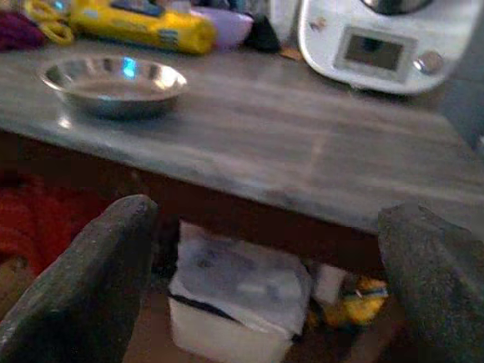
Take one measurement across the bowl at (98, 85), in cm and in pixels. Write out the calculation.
True size ≈ 13.9 cm
Edge pixels: (47, 84), (185, 89)
Apparent size = √((185 − 47)² + (89 − 84)²) = 138 px
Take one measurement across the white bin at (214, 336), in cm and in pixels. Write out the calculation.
True size ≈ 28.5 cm
Edge pixels: (172, 322), (281, 360)
Apparent size = √((281 − 172)² + (360 − 322)²) = 115 px
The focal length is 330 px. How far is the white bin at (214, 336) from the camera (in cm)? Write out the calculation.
Distance = focal length × true size / apparent size = 330 × 28.5 / 115 = 81.8 cm
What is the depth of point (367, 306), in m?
0.76
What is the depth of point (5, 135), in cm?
34.5
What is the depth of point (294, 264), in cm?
85.0
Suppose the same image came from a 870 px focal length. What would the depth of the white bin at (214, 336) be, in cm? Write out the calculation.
Distance = focal length × true size / apparent size = 870 × 28.5 / 115 = 215.6 cm
